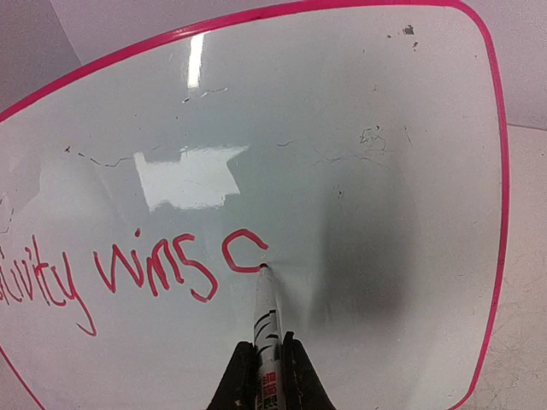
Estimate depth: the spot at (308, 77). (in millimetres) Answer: 121 millimetres
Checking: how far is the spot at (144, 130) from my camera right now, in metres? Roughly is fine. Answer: 0.13 metres
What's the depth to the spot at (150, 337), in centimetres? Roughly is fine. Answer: 16 centimetres
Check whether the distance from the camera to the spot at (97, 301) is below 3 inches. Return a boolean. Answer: false
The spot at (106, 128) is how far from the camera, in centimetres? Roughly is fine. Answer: 13 centimetres
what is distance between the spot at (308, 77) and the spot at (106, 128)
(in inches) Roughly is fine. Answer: 4 inches
